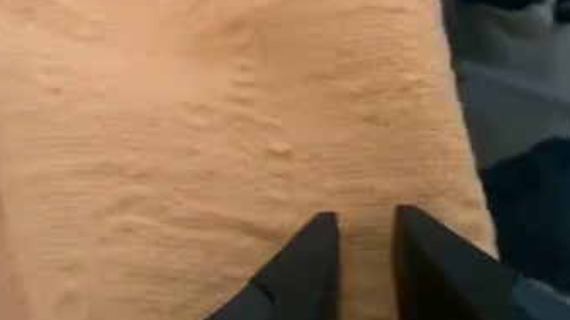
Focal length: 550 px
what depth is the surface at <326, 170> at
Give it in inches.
5.0 inches.
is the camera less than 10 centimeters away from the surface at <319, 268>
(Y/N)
Y.
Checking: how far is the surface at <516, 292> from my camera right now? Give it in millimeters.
69 millimeters.
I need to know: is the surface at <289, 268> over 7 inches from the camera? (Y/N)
N.
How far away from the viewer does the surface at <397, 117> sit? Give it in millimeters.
124 millimeters.
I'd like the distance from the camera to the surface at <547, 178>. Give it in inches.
20.8 inches.
